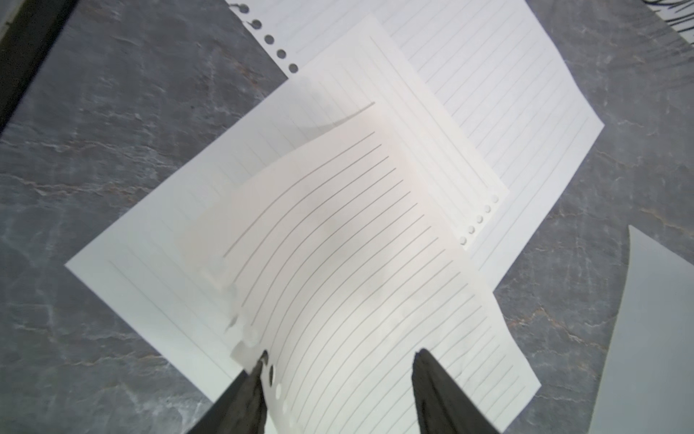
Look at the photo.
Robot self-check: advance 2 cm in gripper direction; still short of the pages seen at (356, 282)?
Yes

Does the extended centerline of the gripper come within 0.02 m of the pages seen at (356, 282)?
Yes

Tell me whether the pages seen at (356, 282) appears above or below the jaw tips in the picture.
Above

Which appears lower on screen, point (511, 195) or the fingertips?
The fingertips

